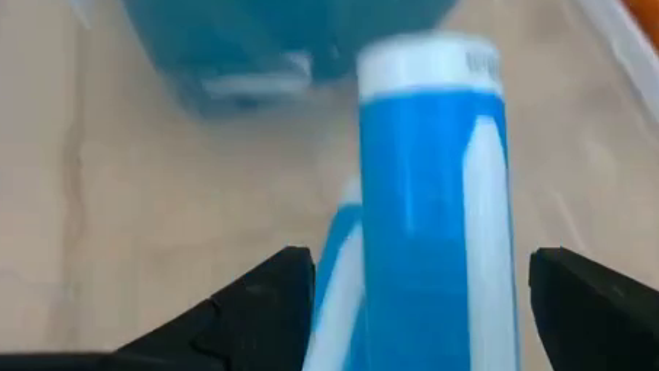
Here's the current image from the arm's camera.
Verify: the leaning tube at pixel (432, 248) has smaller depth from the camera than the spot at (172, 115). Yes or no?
Yes.
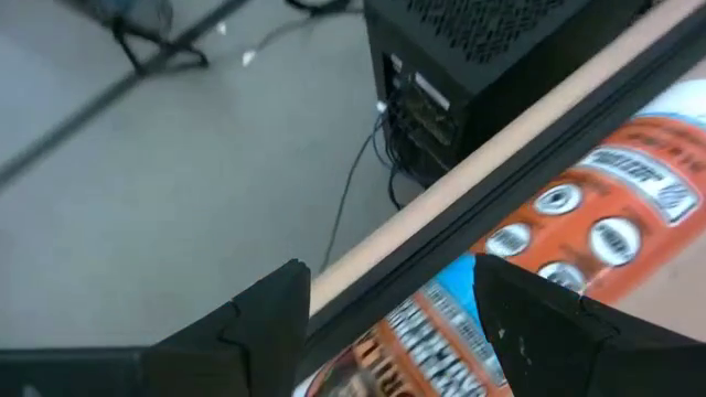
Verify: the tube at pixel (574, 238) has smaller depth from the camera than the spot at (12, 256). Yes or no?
Yes.
